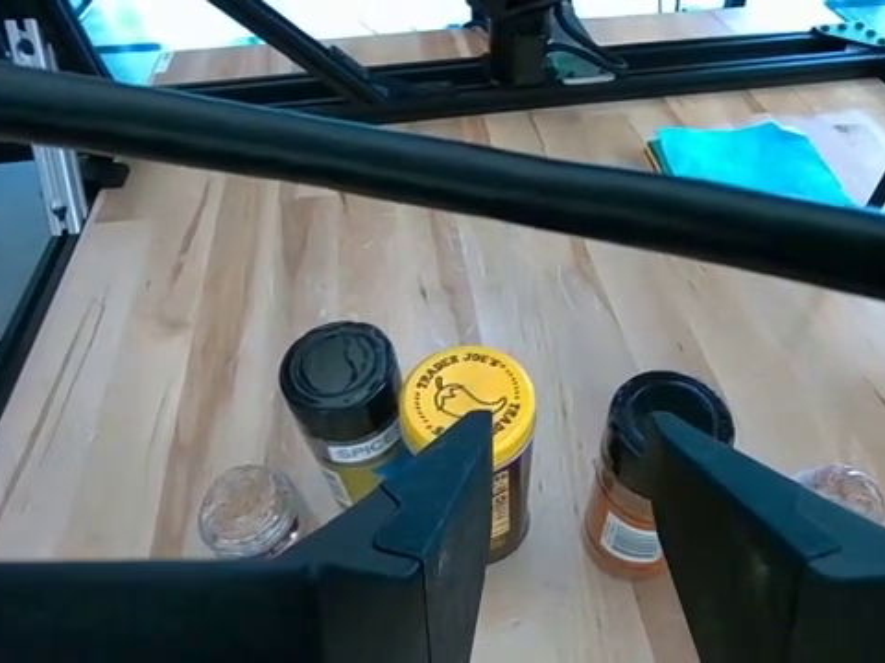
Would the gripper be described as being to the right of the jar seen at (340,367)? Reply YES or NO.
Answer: YES
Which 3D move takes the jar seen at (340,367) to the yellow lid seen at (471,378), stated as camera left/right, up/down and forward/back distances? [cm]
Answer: 5.0 right, 0.4 down and 0.6 back
